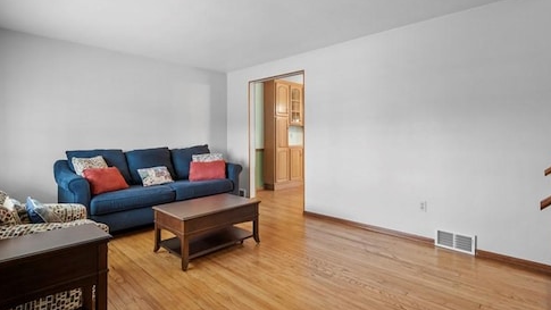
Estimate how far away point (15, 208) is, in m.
2.039
